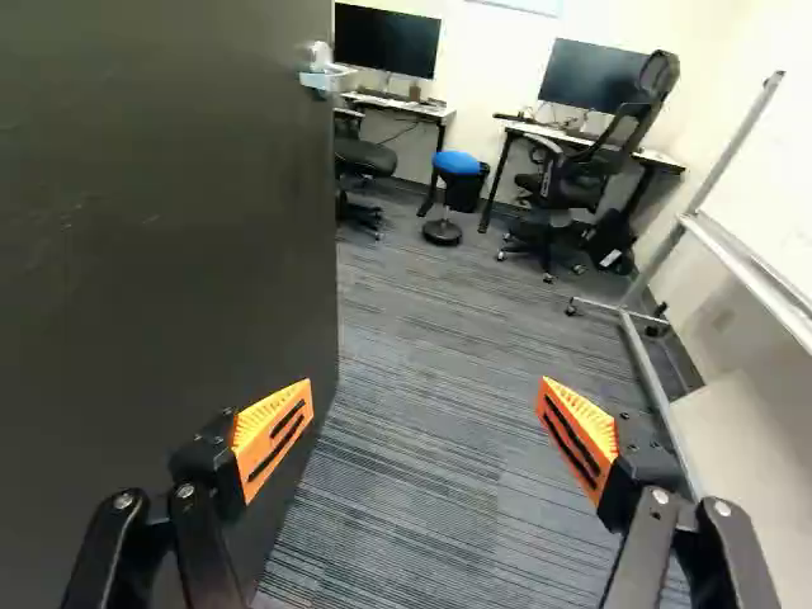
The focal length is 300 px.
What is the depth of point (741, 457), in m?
0.949
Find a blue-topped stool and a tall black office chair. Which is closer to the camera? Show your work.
Blue-topped stool: pixel (457, 163), depth ~ 187.0 cm
Tall black office chair: pixel (622, 127), depth ~ 158.2 cm
Comparison: 158.2 < 187.0
Answer: tall black office chair
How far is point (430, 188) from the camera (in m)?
2.742
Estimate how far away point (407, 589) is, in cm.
75.9
